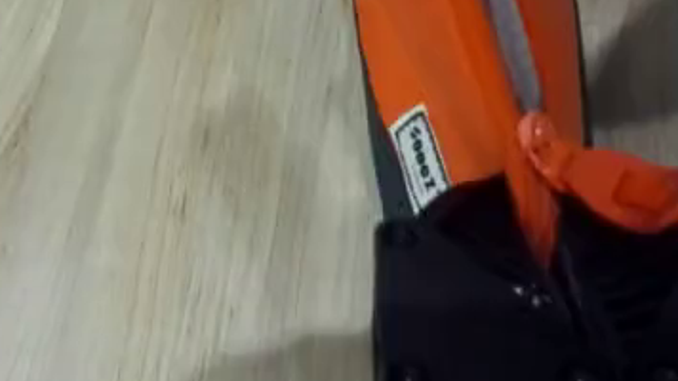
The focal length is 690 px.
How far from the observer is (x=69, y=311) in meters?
0.293

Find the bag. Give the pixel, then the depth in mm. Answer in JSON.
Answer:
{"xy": [446, 10], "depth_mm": 193}

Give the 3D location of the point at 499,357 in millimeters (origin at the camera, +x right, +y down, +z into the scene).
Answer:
(32, 33, 138)

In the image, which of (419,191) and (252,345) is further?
(252,345)

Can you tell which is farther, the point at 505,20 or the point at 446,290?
the point at 505,20

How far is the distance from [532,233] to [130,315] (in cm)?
18.1

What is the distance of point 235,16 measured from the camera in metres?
0.319

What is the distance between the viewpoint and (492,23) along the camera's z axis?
0.617ft

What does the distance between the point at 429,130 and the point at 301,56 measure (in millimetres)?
119

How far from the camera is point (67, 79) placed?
12.78 inches

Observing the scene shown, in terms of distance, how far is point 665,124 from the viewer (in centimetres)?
27.3

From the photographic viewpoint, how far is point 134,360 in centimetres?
28.2

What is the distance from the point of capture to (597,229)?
168 millimetres

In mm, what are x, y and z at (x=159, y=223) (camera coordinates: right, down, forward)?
(-76, 14, 297)

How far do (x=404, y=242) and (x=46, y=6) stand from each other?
0.256m

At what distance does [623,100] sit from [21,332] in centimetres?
26.5

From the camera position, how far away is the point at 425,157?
0.682 feet

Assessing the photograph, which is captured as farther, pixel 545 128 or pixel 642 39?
pixel 642 39
